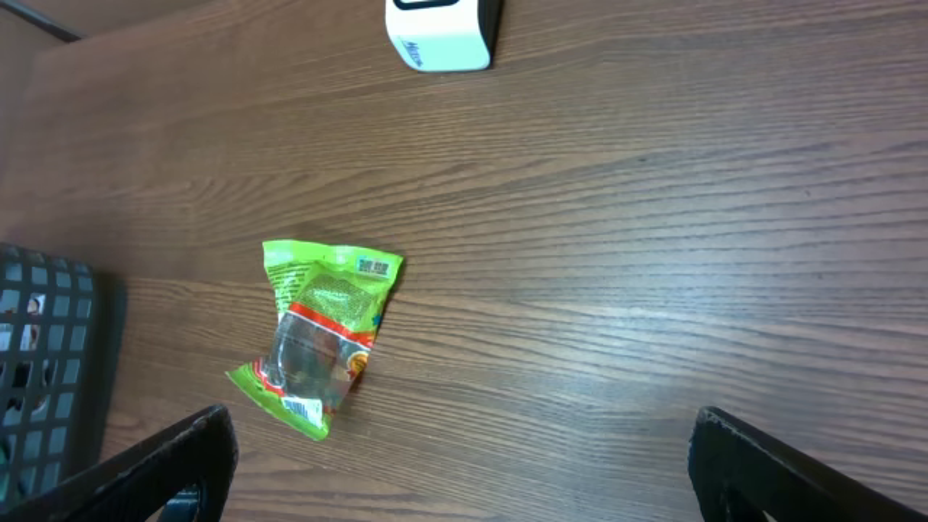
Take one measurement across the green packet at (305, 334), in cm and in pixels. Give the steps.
Physical size ≈ 15.3 cm
Endpoints: (278, 417), (334, 247)
Apparent size = √((334 − 278)² + (417 − 247)²) = 179 px
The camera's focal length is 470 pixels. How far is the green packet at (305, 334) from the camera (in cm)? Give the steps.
Distance = focal length × physical size / apparent size = 470 × 15.3 / 179 = 40.2 cm
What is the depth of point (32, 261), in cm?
49.0
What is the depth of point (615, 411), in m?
0.337
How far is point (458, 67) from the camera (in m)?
0.438
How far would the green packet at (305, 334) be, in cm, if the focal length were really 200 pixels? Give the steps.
Distance = focal length × physical size / apparent size = 200 × 15.3 / 179 = 17.1 cm
